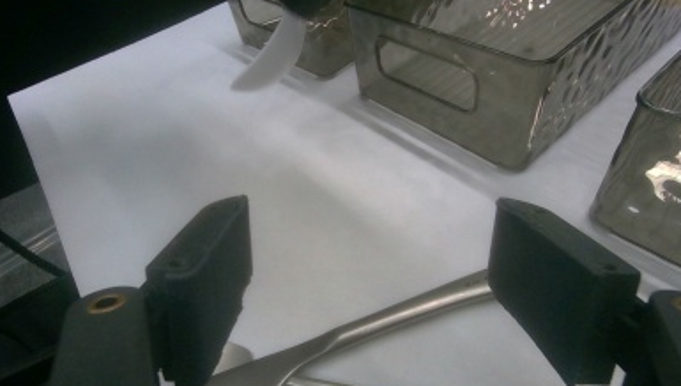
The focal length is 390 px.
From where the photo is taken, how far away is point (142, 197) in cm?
28.1

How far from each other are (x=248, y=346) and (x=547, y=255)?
6.16 inches

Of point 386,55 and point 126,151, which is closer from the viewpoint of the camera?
point 386,55

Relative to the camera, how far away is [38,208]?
127.4cm

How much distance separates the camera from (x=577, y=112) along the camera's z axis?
24.8 centimetres

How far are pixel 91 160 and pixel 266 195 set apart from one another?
17.6 centimetres

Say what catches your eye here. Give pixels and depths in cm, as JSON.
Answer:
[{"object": "knife", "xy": [359, 337], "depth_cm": 18.1}]

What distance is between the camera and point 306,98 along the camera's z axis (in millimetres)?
335

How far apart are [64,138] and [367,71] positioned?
0.941 ft

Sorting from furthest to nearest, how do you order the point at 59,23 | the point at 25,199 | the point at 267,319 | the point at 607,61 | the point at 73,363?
the point at 25,199
the point at 59,23
the point at 607,61
the point at 267,319
the point at 73,363

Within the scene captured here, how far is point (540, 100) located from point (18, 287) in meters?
1.39

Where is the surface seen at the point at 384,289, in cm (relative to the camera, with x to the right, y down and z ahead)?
(2.3, 5.0, 20.1)

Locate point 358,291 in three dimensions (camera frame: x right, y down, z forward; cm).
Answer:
(0.9, 5.2, 20.2)

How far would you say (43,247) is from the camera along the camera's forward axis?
115.0 cm

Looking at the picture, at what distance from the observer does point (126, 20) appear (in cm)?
87.3

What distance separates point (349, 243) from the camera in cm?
22.4

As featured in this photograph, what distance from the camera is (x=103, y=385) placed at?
48 mm

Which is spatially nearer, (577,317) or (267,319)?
(577,317)
